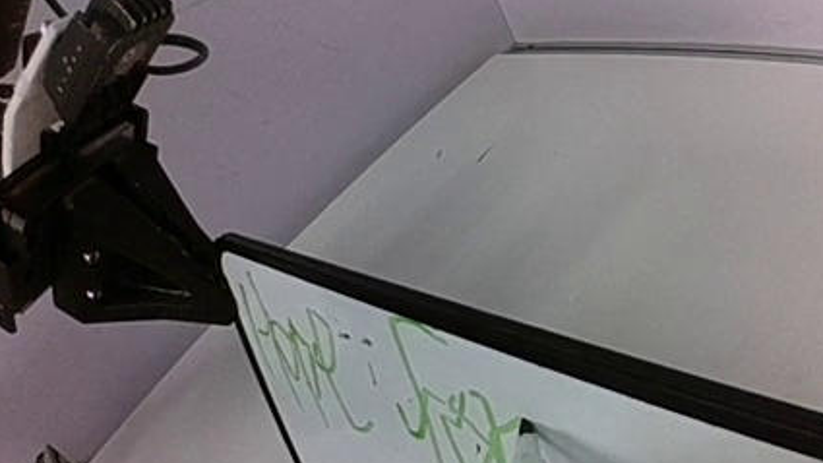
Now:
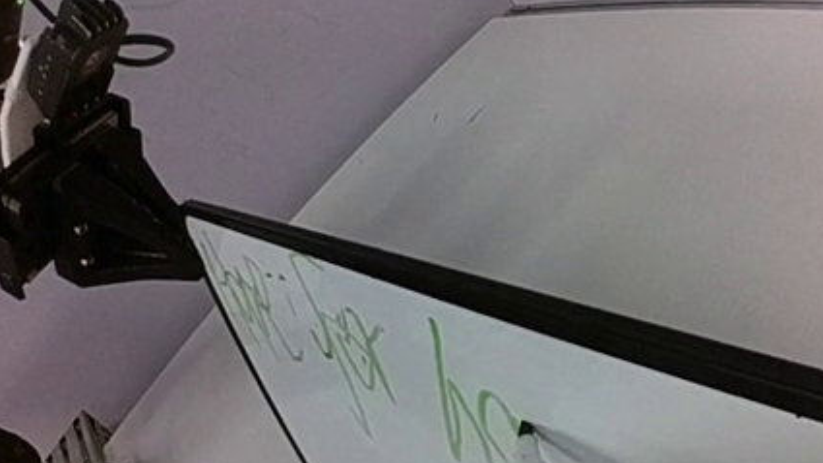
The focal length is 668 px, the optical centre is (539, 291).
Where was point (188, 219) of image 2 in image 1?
[225, 255]
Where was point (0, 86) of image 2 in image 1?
[0, 80]
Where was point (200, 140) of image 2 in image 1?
[189, 161]
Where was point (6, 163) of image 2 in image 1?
[6, 172]
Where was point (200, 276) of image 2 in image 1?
[231, 320]
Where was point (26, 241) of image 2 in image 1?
[26, 265]
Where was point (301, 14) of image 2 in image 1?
[302, 35]
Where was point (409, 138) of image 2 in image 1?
[409, 174]
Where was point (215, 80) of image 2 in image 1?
[210, 98]
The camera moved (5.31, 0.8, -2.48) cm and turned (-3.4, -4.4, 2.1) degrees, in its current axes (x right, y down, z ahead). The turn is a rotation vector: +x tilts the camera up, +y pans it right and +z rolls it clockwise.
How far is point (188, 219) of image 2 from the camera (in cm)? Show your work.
Same point in image 1: (225, 255)
Lens distortion: too large to triangulate
Depth: about 26.1 cm
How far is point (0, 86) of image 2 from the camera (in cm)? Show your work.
Same point in image 1: (0, 80)
Lens distortion: too large to triangulate
Depth: about 25.4 cm
